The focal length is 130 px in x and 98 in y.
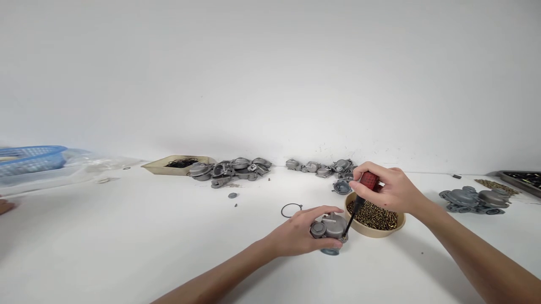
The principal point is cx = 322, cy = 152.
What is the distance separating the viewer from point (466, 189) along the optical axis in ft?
1.29

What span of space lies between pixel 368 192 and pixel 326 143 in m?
0.38

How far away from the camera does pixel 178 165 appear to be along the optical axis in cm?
56.9

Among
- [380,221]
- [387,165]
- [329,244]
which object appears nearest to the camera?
[329,244]

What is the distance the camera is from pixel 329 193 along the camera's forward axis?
1.497 feet

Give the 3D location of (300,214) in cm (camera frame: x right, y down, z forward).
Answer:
(-4.3, 16.0, 26.1)

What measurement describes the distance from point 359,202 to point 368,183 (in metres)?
0.05

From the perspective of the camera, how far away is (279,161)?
2.006 ft

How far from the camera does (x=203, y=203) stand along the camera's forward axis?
1.309 feet

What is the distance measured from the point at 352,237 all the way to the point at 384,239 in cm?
7.9

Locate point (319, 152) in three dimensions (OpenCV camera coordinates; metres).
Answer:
(-0.013, -0.001, 0.563)

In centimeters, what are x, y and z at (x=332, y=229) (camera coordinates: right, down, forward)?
(1.9, 19.3, 25.2)

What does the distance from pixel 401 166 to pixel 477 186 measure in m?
0.28

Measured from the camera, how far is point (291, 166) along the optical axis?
22.70 inches

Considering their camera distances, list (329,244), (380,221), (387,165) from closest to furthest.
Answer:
1. (329,244)
2. (380,221)
3. (387,165)

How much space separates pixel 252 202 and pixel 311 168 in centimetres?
25.1

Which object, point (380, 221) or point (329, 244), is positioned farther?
point (380, 221)

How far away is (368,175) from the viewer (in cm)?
20.5

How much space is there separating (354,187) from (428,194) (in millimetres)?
455

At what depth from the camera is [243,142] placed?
0.67m

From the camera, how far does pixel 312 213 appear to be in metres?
0.26

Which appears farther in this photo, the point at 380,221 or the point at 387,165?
the point at 387,165
